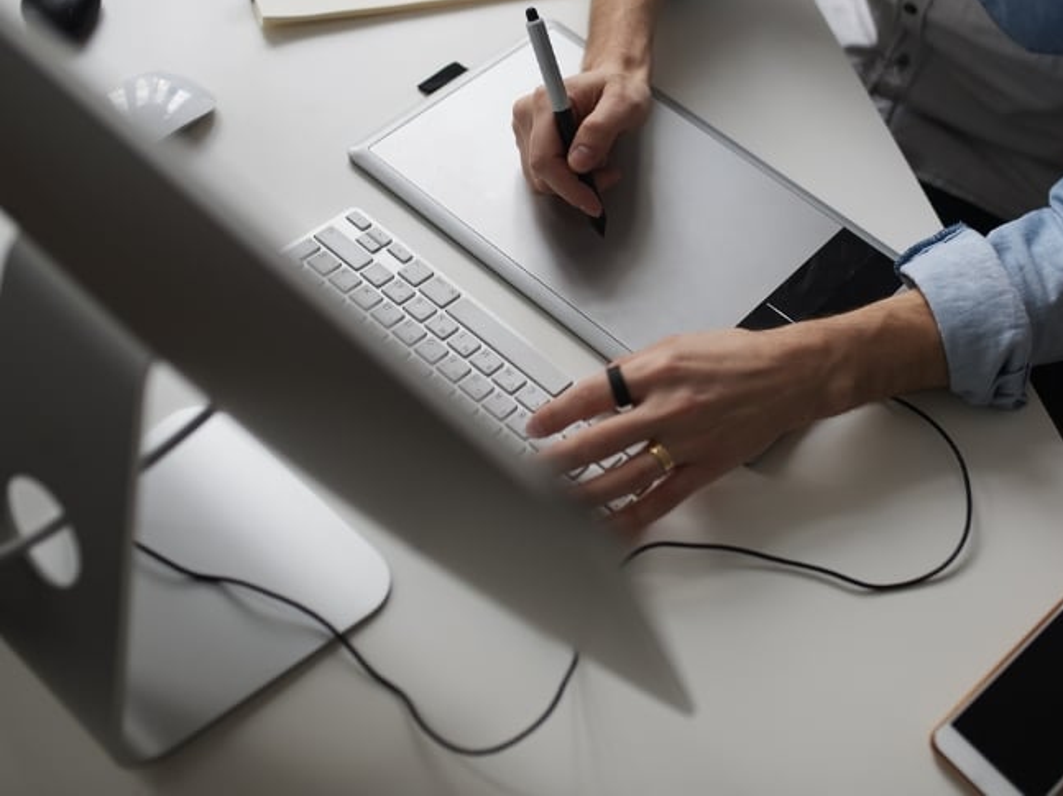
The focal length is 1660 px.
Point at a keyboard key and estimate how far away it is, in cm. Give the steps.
Position in the image: (510, 345)
Edges: (454, 302), (567, 388)
Span in pixels = sqrt((567 - 454)^2 + (388 - 302)^2) = 142 px
Real span: about 8.4 cm
Distance = focal length * real span / span in pixels = 1660 * 8.4 / 142 = 98.2 cm
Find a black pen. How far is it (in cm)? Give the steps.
Position in the image: (559, 99)
Edges: (529, 7), (602, 233)
Span in pixels = sqrt((602 - 529)^2 + (233 - 7)^2) = 237 px
Real span: about 14.8 cm
Distance = focal length * real span / span in pixels = 1660 * 14.8 / 237 = 103.7 cm
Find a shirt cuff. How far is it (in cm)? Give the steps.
Position in the image: (973, 315)
Edges: (938, 233), (1012, 406)
Span in pixels = sqrt((1012 - 938)^2 + (406 - 233)^2) = 188 px
Real span: about 11.4 cm
Distance = focal length * real span / span in pixels = 1660 * 11.4 / 188 = 100.7 cm
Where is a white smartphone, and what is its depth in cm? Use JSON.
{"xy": [1047, 703], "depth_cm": 90.2}
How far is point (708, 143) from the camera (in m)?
1.10
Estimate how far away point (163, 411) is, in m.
0.96
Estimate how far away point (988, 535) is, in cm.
96.1
